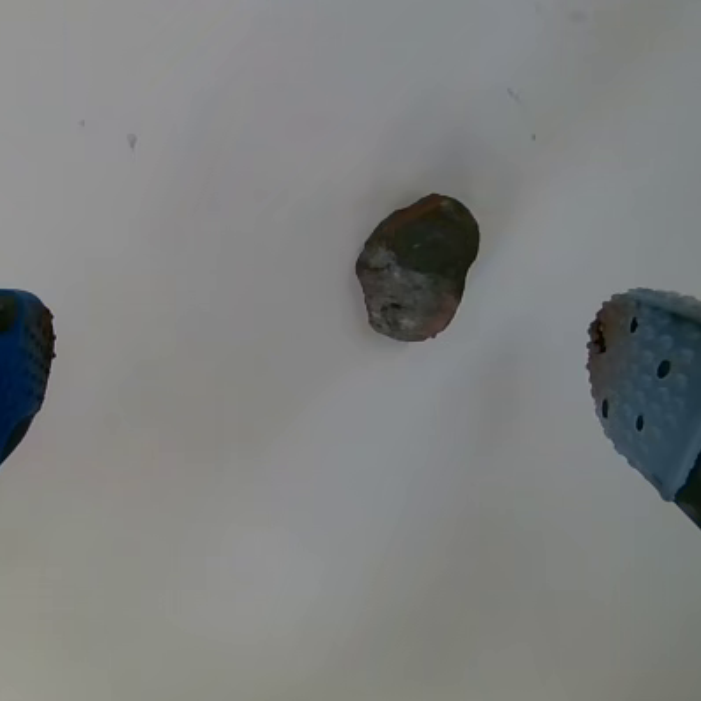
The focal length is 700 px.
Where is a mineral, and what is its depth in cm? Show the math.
Position in the image: (416, 266)
Opposite edges: (389, 335), (438, 194)
Span in the image = √((438 - 389)² + (335 - 194)²) = 149 px
Physical span ≈ 2.8 cm
Distance = focal length × physical span / span in the image = 700 × 2.8 / 149 = 13.2 cm
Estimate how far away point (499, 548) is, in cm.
15.9
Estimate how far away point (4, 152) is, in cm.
13.7
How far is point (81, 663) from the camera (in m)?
0.17
